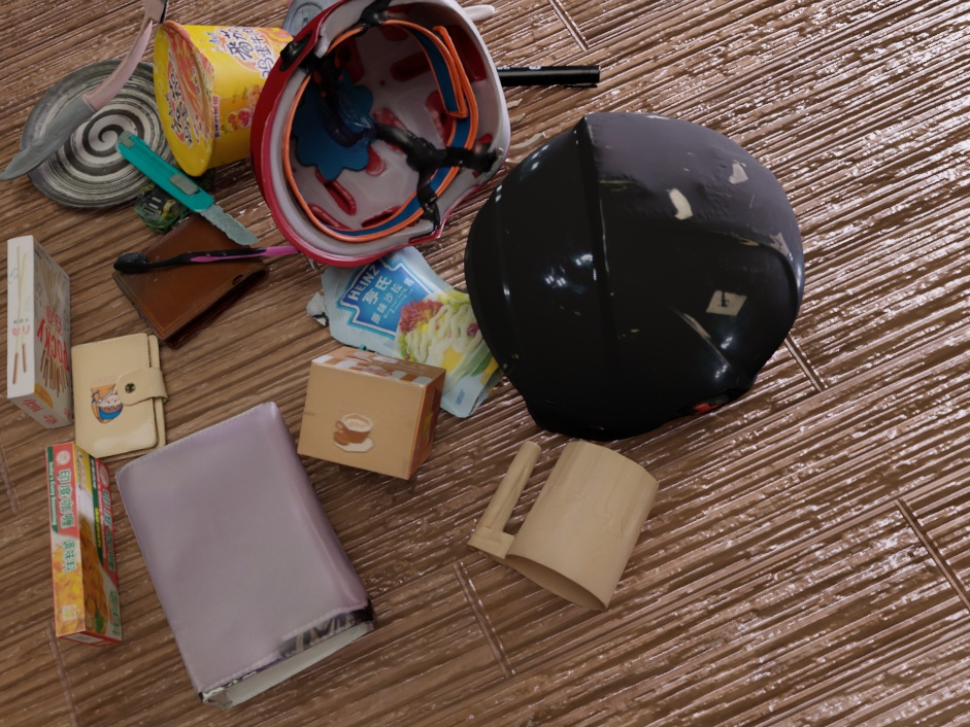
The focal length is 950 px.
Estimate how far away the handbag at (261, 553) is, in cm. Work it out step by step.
Opposite edges: (186, 436), (297, 674)
Physical size parallel to the image plane ≈ 20.7 cm
Size in pixels = √((297 - 186)² + (674 - 436)²) = 263 px
Distance = focal length · physical size / size in pixels = 950 · 20.7 / 263 = 74.8 cm
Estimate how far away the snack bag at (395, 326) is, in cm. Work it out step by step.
Opposite edges: (326, 268), (499, 381)
Physical size parallel to the image plane ≈ 18.2 cm
Size in pixels = √((499 - 326)² + (381 - 268)²) = 207 px
Distance = focal length · physical size / size in pixels = 950 · 18.2 / 207 = 83.5 cm
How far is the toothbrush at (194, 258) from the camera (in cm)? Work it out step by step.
Opposite edges: (114, 262), (298, 253)
Physical size parallel to the image plane ≈ 16.9 cm
Size in pixels = √((298 - 114)² + (262 - 253)²) = 184 px
Distance = focal length · physical size / size in pixels = 950 · 16.9 / 184 = 87.3 cm
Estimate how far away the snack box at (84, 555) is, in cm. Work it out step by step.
Opposite edges: (77, 445), (85, 642)
Physical size parallel to the image plane ≈ 16.3 cm
Size in pixels = √((85 - 77)² + (642 - 445)²) = 197 px
Distance = focal length · physical size / size in pixels = 950 · 16.3 / 197 = 78.6 cm
